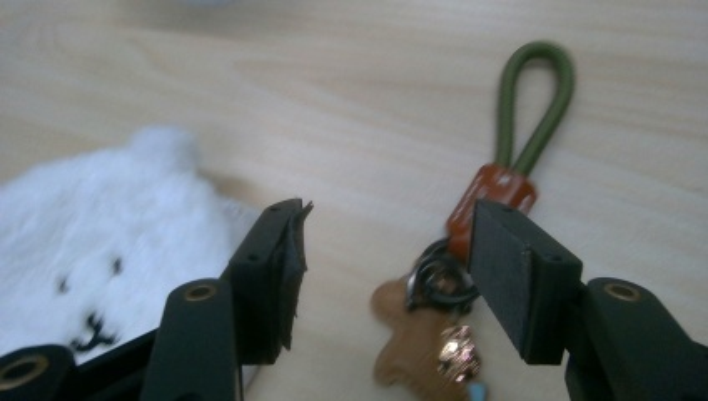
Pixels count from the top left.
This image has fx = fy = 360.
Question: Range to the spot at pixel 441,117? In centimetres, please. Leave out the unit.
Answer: 16

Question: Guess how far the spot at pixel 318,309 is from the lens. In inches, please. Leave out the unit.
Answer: 6

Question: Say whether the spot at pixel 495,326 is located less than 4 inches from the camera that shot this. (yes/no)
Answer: No

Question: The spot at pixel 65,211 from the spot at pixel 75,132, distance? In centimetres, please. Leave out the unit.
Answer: 7

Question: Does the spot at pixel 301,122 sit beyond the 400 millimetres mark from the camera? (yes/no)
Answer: No

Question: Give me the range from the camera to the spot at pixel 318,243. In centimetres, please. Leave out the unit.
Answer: 16

